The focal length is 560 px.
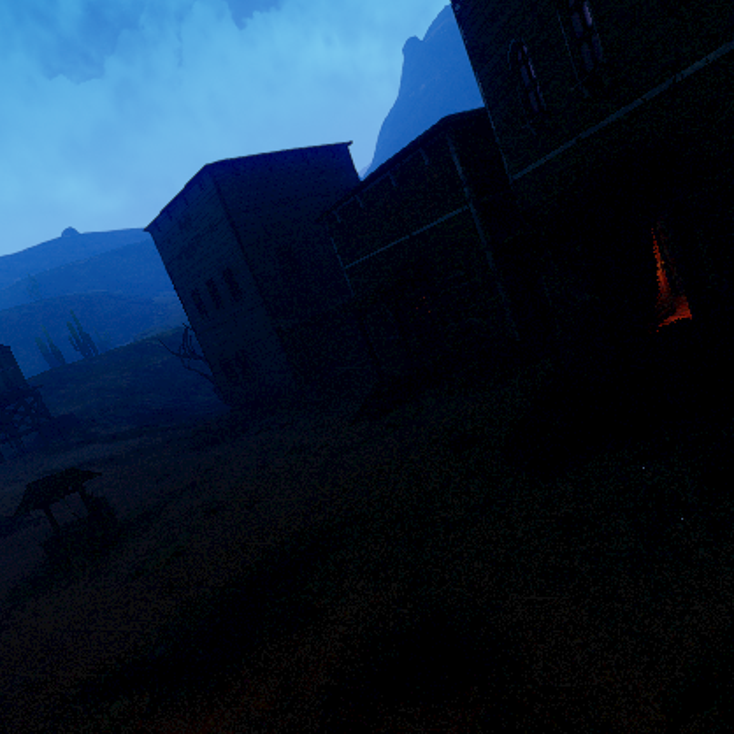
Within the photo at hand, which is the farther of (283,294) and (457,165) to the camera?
(283,294)

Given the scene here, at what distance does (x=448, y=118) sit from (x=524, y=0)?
18.1ft

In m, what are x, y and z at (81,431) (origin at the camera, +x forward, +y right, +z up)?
(35.26, -17.86, -4.06)

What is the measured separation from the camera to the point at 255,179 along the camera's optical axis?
1006 inches

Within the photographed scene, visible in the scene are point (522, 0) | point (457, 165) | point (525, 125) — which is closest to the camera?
point (522, 0)

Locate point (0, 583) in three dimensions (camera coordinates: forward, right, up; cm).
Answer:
(1579, -1035, -615)

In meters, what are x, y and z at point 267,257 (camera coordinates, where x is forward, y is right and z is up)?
(25.37, -4.45, 4.86)

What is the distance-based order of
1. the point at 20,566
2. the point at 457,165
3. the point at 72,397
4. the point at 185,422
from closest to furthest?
1. the point at 457,165
2. the point at 20,566
3. the point at 185,422
4. the point at 72,397

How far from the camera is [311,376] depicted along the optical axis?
2563cm

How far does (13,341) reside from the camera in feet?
248

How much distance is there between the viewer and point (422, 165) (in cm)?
1659

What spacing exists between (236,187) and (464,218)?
12789 mm

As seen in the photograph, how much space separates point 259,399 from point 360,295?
494 inches

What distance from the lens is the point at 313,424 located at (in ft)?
68.3

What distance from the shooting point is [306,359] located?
25.9 metres

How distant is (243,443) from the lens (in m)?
23.0

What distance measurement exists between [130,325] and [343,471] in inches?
2889

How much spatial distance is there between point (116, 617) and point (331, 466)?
595 cm

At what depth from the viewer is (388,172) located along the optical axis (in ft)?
58.1

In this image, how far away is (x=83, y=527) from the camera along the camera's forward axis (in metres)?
14.9

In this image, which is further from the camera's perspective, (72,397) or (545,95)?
(72,397)

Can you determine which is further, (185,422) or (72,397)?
(72,397)

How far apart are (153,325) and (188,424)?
4755 centimetres
